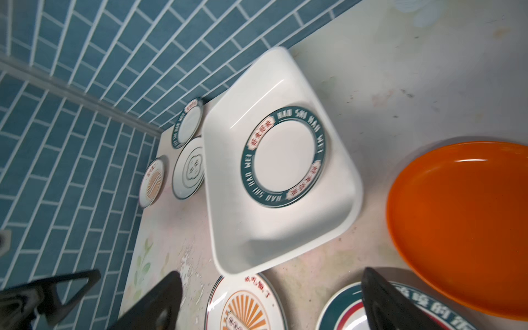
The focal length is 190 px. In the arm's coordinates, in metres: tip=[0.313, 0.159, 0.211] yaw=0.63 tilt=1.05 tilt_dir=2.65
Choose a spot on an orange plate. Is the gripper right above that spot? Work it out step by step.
Orange plate: at (462, 228)
Where the gripper would land: (361, 269)
Gap right in the image ~ 0.108 m
Gap up in the image ~ 0.036 m
Image right, in the arm's axes = (cos(yaw), sin(yaw)) = (cos(0.63), sin(0.63)) = (0.808, 0.589)
Image up, in the arm's axes = (-sin(yaw), cos(yaw)) = (-0.589, 0.808)
Move = gap right * image right + gap up * image up = 0.108 * (0.808, 0.589) + 0.036 * (-0.589, 0.808) = (0.066, 0.093) m
Goal = tip + move = (0.313, 0.159) + (0.066, 0.093) = (0.379, 0.252) m
Distance to move = sqrt(0.066**2 + 0.093**2) = 0.114 m
Lined up (within 0.02 m)? 0.114 >= 0.02, so no
